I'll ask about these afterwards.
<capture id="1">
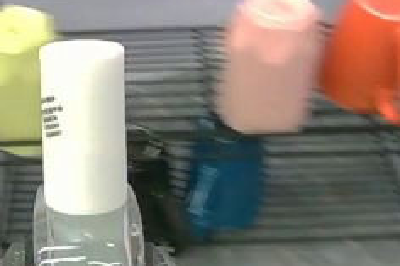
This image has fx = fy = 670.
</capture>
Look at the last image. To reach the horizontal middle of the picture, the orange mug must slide left.
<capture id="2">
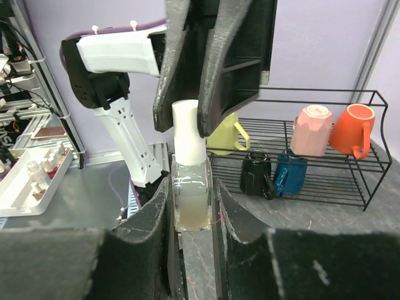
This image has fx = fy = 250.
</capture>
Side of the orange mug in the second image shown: right.
